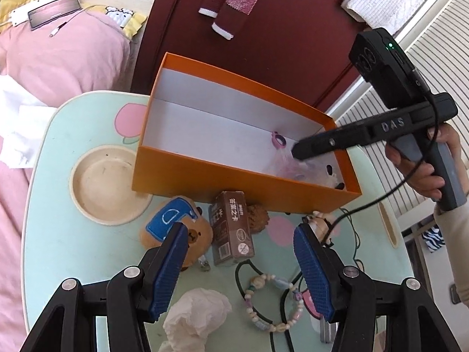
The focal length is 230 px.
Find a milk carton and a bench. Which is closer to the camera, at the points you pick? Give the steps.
Milk carton: at (232, 229), depth ~ 16.8 cm
Bench: at (58, 240), depth ~ 12.8 cm
Comparison: 12.8 < 16.8
Answer: bench
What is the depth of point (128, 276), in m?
0.068
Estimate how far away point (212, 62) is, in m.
0.713
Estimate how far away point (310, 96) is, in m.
0.881
